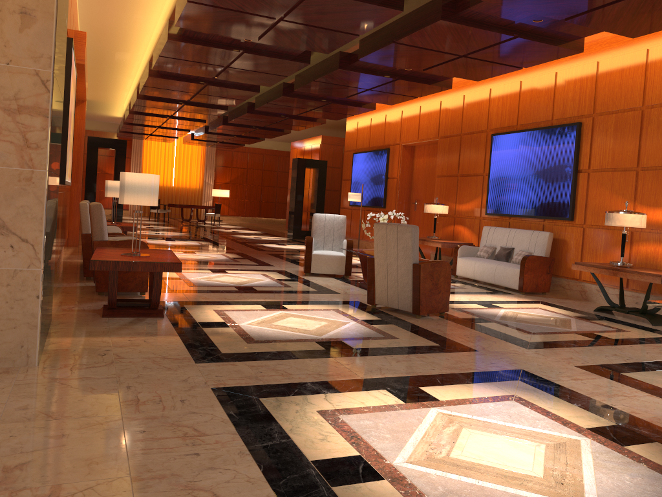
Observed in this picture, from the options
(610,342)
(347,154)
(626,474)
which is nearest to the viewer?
(626,474)

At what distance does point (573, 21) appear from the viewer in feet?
20.5

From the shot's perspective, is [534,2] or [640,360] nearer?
[640,360]

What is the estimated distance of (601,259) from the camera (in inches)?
315

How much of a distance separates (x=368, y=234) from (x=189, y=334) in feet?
11.9

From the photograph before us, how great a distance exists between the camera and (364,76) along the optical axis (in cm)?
948

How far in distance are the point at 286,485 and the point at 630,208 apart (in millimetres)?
6901

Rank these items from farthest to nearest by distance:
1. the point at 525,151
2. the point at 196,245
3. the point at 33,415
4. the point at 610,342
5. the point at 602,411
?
1. the point at 196,245
2. the point at 525,151
3. the point at 610,342
4. the point at 602,411
5. the point at 33,415

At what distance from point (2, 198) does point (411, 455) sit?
271 centimetres

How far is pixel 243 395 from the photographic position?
3249mm

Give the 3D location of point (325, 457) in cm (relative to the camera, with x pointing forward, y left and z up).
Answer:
(252, 2, -102)

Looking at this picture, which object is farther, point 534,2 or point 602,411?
point 534,2

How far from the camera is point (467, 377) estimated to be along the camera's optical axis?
391cm

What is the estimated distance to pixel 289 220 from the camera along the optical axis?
17.9 m

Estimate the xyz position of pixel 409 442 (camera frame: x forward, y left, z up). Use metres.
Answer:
(2.74, -0.38, -1.04)

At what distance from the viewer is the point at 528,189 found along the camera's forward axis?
30.6ft

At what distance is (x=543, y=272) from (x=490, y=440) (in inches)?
240

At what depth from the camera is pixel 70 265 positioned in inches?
320

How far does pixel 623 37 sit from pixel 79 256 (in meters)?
8.78

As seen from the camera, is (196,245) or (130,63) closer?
(196,245)

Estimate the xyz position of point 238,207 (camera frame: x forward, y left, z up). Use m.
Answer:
(28.62, 4.60, 0.91)

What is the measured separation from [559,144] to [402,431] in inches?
277

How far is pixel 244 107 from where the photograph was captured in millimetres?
14753
